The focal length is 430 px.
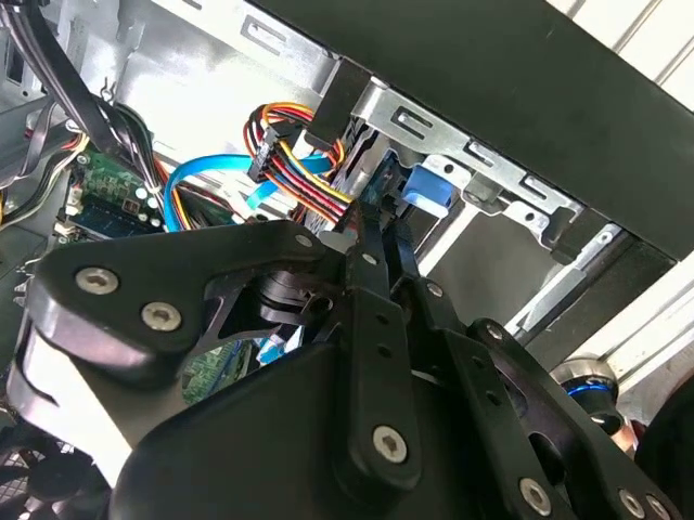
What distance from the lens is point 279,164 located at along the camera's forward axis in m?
0.152

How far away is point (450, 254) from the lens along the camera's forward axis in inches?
11.35

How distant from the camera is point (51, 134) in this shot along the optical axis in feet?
0.791

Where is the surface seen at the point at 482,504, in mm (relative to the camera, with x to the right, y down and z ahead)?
(22, 39, 67)

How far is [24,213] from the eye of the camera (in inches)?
11.91

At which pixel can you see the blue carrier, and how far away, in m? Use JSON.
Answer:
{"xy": [426, 186], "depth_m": 0.149}

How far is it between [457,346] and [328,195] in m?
0.080

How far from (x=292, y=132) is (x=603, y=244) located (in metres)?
0.115

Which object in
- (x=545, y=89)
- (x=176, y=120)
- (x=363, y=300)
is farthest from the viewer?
(x=176, y=120)

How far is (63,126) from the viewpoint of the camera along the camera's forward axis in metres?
0.249

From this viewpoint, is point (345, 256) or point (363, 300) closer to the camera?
point (363, 300)

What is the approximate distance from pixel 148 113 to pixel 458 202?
0.766ft

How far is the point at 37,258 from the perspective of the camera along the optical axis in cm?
31.5

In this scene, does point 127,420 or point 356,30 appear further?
point 356,30

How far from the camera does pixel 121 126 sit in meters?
0.211

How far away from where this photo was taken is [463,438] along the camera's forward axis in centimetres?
7.9

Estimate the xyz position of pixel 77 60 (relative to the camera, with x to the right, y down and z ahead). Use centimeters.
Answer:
(-13.5, -10.0, 21.5)

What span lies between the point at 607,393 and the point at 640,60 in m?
0.285
